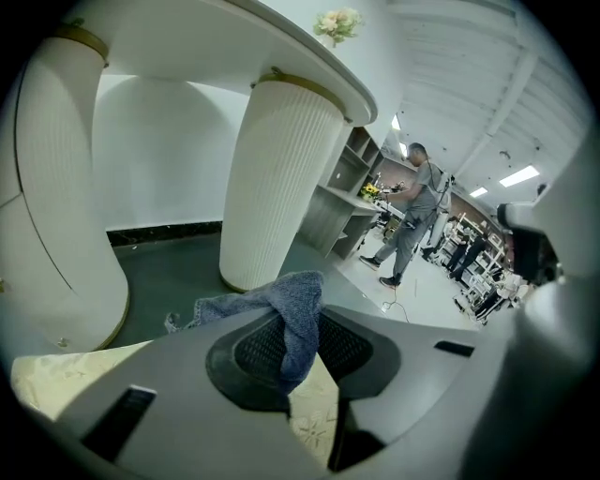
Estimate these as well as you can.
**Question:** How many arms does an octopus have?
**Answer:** Eight arms.

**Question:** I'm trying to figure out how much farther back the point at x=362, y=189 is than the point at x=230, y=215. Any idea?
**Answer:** About 105.9 cm.

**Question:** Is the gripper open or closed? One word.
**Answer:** Closed

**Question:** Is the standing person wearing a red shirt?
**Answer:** No, a grey one.

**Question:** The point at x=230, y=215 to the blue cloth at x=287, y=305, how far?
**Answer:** About 40.4 cm.

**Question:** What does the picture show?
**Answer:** A robot gripper holds a blue-grey cloth near a white table with fluted pedestals, while a person in grey stands in the room behind.

